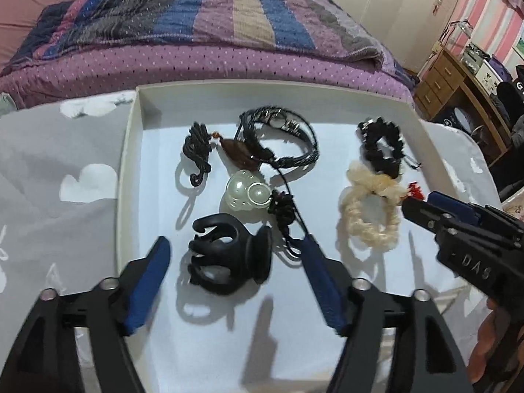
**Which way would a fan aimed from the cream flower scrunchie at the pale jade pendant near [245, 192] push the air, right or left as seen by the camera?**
Left.

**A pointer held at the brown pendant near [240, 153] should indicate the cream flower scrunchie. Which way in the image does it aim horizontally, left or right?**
Right.

